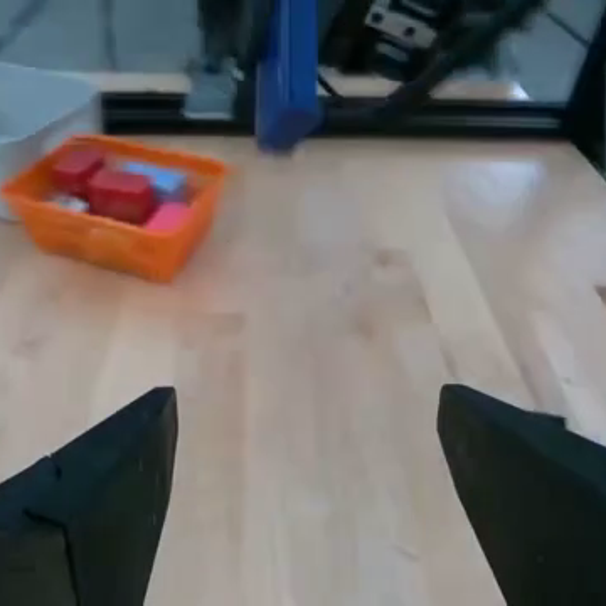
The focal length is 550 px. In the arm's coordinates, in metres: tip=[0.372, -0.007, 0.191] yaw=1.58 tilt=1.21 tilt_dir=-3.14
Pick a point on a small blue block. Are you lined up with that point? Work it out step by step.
Small blue block: pixel (167, 179)
Going straight down, the gripper lands: below the picture
Offset right in the picture ≈ -0.082 m
Offset up in the picture ≈ 0.337 m
Picture right, in the arm's axes = (cos(yaw), sin(yaw)) = (cos(1.58), sin(1.58)) = (-0.009, 1.000)
Picture up, in the arm's axes = (-sin(yaw), cos(yaw)) = (-1.000, -0.009)
Move = offset right × picture right + offset up × picture up = -0.082 × (-0.009, 1.000) + 0.337 × (-1.000, -0.009) = (-0.336, -0.085) m
New position = tip + move = (0.372, -0.007) + (-0.336, -0.085) = (0.036, -0.092) m
Distance to move = √((-0.336)² + (-0.085)²) = 0.347 m
Lined up (within 0.02 m)? 0.347 ≥ 0.02, so no
